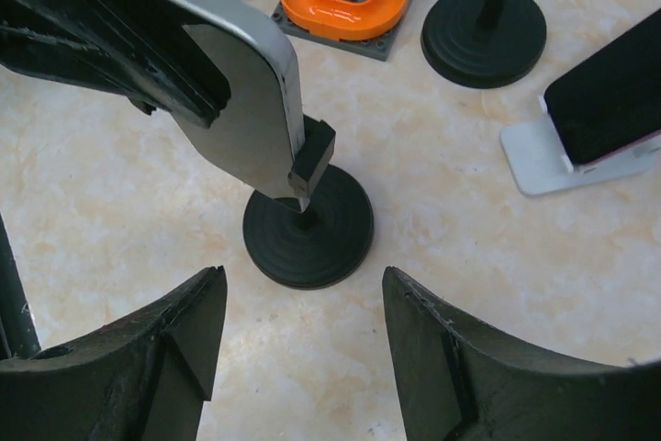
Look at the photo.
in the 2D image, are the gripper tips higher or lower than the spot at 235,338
higher
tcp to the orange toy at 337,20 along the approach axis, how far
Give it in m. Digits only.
0.311
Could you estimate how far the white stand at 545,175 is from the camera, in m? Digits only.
0.331
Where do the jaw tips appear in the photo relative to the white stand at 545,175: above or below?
below
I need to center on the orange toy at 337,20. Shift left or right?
right
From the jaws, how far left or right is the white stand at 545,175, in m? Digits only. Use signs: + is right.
+0.200
